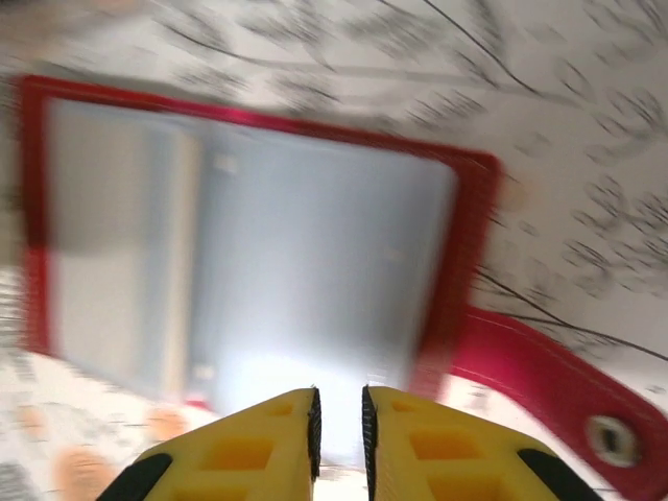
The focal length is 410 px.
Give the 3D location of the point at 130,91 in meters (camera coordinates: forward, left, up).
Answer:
(0.133, 0.068, 0.052)

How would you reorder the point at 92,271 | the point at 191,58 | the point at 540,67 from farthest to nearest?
the point at 92,271 > the point at 191,58 > the point at 540,67

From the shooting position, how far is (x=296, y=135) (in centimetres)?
12.0

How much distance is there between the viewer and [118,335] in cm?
15.4

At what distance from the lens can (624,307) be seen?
0.341 feet

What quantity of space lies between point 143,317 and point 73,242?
4.0cm

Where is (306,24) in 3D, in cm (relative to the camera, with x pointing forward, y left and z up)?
(11.4, 0.9, 6.3)

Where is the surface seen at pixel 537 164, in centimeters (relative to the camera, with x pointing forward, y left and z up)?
(10.4, -5.1, 2.2)

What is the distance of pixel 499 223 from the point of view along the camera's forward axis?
4.29 inches

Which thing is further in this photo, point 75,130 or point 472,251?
point 75,130

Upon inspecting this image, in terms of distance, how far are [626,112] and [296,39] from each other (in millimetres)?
87

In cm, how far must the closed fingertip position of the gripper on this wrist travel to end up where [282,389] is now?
4.0

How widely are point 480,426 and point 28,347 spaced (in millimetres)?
184

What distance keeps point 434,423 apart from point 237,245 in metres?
0.08

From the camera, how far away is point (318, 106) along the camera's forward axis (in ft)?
0.38

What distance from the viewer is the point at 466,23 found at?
0.10 meters

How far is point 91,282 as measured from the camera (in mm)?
152

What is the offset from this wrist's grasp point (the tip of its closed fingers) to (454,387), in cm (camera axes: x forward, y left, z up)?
(2.6, -3.3, -0.5)

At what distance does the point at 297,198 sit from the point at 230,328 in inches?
1.83

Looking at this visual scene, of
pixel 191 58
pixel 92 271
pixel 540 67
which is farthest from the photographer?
pixel 92 271

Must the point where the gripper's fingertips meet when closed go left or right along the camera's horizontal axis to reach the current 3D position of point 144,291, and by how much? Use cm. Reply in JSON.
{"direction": "left", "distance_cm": 6.9}

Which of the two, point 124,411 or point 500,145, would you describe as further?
point 124,411

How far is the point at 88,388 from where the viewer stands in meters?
0.16

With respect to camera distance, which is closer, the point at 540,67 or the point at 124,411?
the point at 540,67

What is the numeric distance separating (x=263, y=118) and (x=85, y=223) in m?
0.08

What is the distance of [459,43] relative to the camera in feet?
0.34

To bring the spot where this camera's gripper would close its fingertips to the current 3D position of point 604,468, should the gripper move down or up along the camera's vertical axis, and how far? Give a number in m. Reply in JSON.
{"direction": "down", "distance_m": 0.022}
